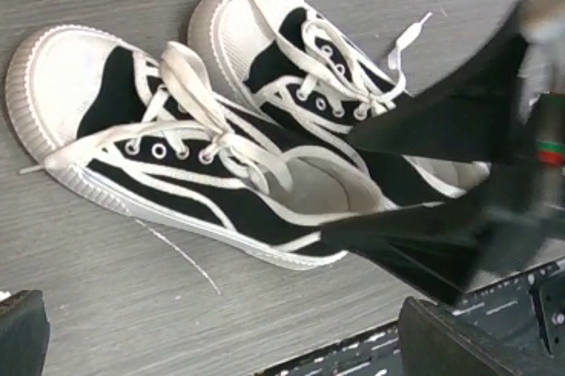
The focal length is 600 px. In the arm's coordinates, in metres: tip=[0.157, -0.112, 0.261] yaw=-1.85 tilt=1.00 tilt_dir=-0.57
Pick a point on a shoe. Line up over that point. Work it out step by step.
Shoe: pixel (132, 131)
Where the gripper would land: (59, 283)
Gap right in the picture ≈ 0.031 m
Gap up in the picture ≈ 0.089 m
Picture right, in the arm's axes = (cos(yaw), sin(yaw)) = (cos(-1.85), sin(-1.85)) = (-0.276, -0.961)
Picture up, in the arm's axes = (-sin(yaw), cos(yaw)) = (0.961, -0.276)
Move = gap right × picture right + gap up × picture up = 0.031 × (-0.276, -0.961) + 0.089 × (0.961, -0.276) = (0.077, -0.054) m
Goal = tip + move = (0.157, -0.112) + (0.077, -0.054) = (0.234, -0.166) m
Distance to move = √(0.077² + (-0.054)²) = 0.094 m
Lined up before moving (within 0.02 m)? 0.094 ≥ 0.02, so no
